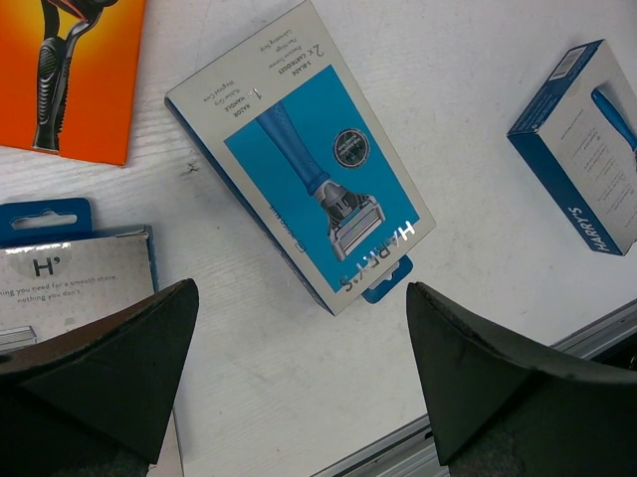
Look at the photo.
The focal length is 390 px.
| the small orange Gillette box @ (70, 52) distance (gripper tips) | 7.6 inches. |
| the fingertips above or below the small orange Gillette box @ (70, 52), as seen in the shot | Below. |
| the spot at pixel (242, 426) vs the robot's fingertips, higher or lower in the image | Lower. |
